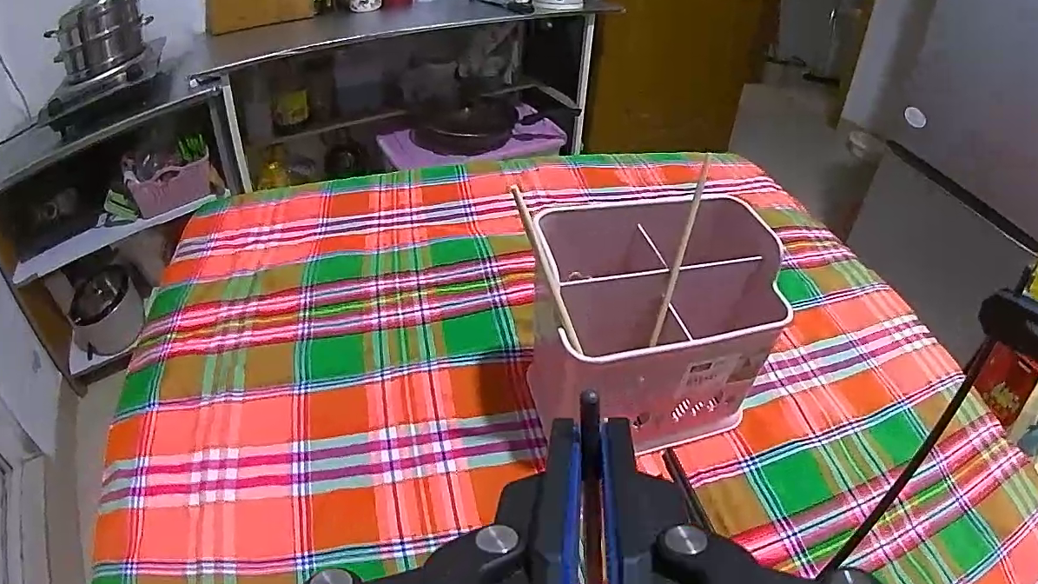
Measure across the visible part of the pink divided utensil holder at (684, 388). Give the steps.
True span ≈ 16.9 cm
Edges: (649, 203), (667, 446)
Apparent span = √((667 - 649)² + (446 - 203)²) = 244 px
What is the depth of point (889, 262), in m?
1.274
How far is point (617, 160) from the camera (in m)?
0.695
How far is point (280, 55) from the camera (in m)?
0.954
